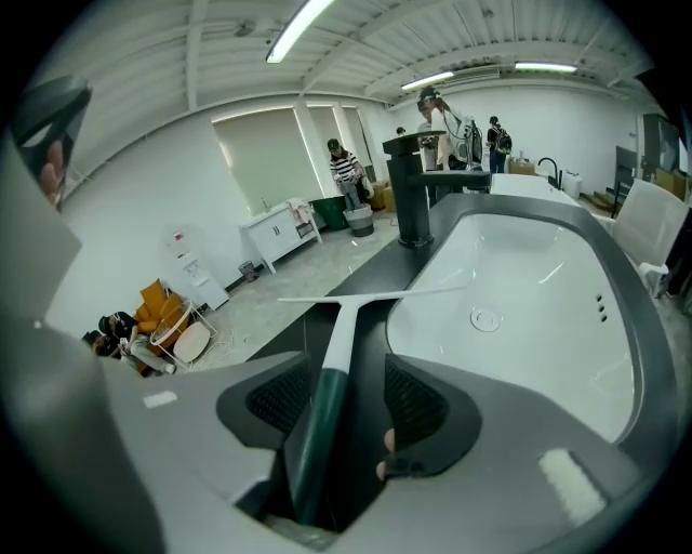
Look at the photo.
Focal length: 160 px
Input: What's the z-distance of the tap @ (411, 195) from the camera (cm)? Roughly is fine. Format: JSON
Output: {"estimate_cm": 23}
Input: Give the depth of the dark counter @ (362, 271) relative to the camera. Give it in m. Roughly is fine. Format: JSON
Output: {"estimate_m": 0.26}
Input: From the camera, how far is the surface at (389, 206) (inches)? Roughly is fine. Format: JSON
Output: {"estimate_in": 111}
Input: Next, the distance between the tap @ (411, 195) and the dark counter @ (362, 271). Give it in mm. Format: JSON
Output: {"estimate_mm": 142}
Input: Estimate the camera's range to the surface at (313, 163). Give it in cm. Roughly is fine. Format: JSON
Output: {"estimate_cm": 279}
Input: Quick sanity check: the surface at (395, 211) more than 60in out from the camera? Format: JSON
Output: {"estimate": true}
